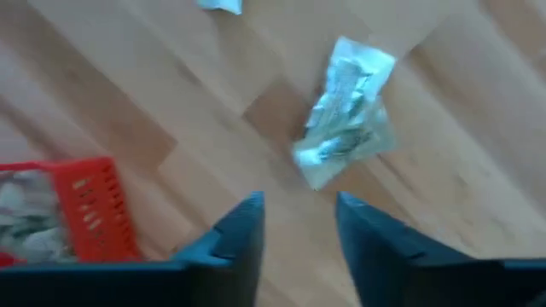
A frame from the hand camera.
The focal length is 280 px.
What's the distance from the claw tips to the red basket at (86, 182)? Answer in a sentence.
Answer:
The distance from the fingertips to the red basket is 142 mm.
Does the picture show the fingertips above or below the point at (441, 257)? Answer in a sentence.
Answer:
The fingertips appear above the point at (441, 257) in the picture.
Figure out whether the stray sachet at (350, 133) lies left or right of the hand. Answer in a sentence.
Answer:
Relative to the gripper, the stray sachet at (350, 133) is on the right.
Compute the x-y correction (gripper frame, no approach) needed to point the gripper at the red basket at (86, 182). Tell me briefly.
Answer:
The gripper should go 128 mm left and 20 mm down.
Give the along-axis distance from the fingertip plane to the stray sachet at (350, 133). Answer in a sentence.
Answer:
In the pointing direction, the distance still to close between the jaws and the stray sachet at (350, 133) is 67 mm.
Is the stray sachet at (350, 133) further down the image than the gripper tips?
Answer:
No.
